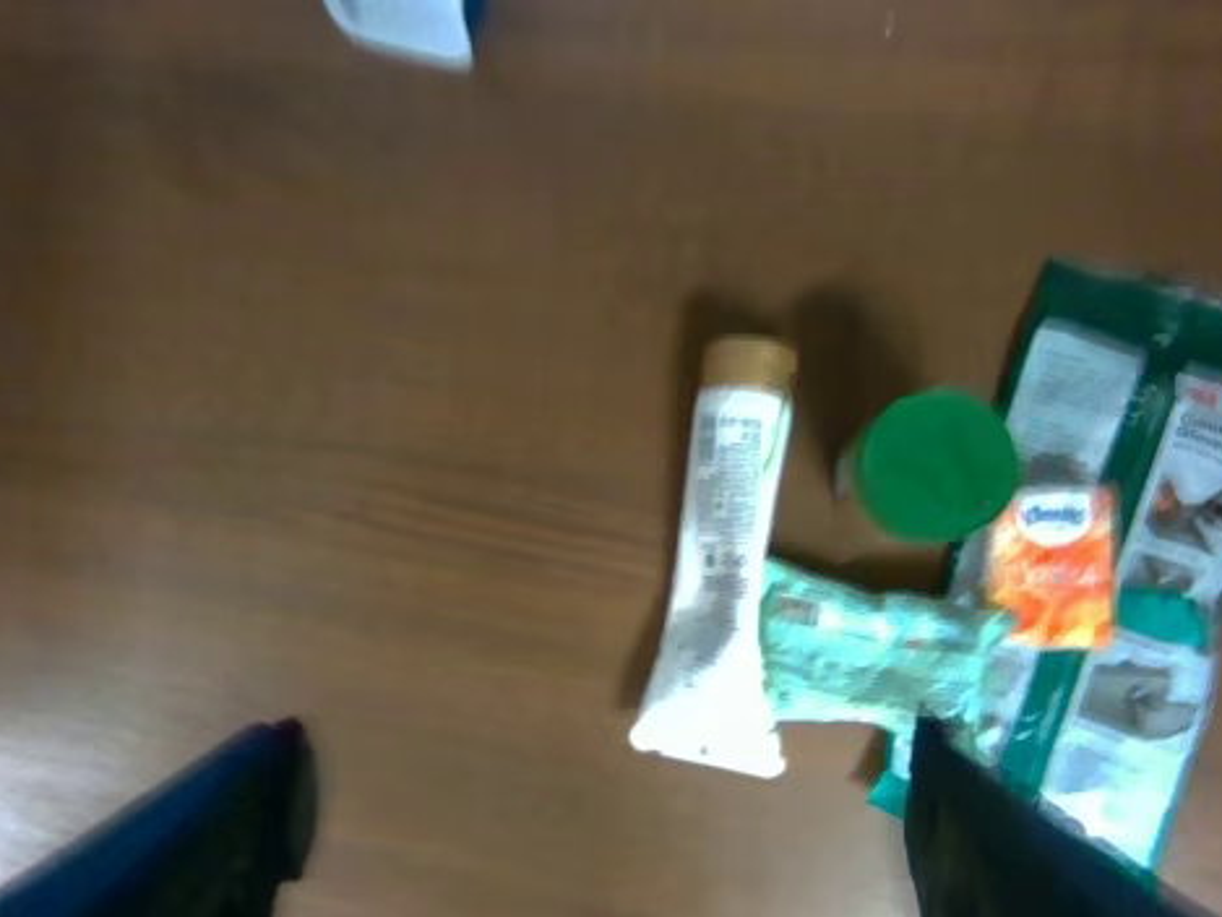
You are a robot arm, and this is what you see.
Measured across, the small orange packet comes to 0.058 m.
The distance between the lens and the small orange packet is 0.404 m.
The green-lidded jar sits 0.364 m from the camera.
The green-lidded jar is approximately 0.067 m in width.
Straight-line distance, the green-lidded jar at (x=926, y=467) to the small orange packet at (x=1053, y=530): 0.093 m.
